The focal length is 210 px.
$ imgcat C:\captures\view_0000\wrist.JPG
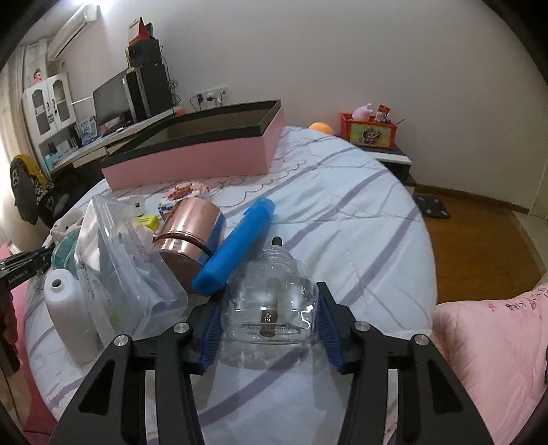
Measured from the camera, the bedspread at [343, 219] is 16.3 centimeters away.
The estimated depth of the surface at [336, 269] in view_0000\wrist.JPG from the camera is 12.9 centimeters.
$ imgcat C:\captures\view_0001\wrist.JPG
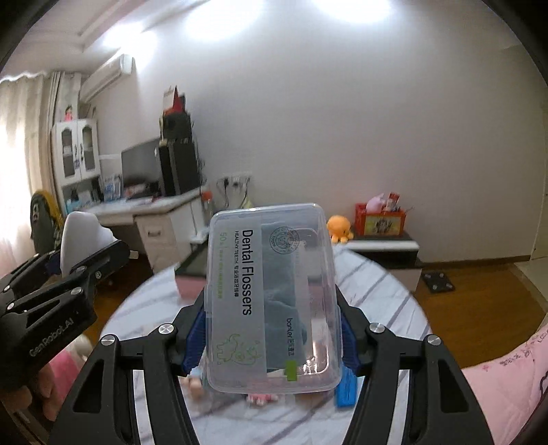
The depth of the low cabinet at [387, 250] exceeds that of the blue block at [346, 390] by 91.6 centimeters.
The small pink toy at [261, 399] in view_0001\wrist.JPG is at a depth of 17.3 centimeters.
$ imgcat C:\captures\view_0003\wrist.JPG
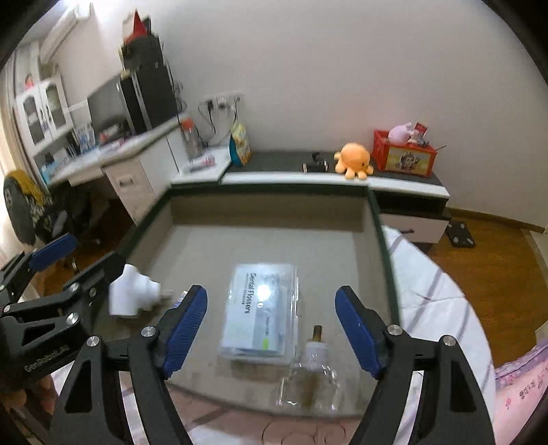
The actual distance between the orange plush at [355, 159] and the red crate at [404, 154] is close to 29.0 centimeters.
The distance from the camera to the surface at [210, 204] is 28.1 centimeters.
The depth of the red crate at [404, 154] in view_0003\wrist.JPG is 83.0 centimeters.
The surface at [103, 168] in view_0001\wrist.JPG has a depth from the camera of 173.7 centimeters.
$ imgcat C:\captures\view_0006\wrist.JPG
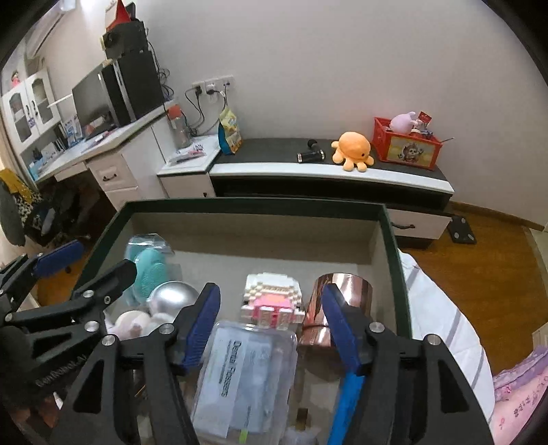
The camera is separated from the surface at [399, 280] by 11.9 centimeters.
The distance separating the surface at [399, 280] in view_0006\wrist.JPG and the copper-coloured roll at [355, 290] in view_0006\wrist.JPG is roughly 3.1 centimeters.
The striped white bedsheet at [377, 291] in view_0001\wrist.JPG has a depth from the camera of 32.9 centimeters.
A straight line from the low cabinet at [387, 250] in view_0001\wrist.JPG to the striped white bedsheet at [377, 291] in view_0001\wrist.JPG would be 90.2 centimeters long.
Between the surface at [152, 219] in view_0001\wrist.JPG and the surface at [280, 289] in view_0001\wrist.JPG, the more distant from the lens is the surface at [152, 219] in view_0001\wrist.JPG.
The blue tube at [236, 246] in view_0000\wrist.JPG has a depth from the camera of 11.4 centimeters.
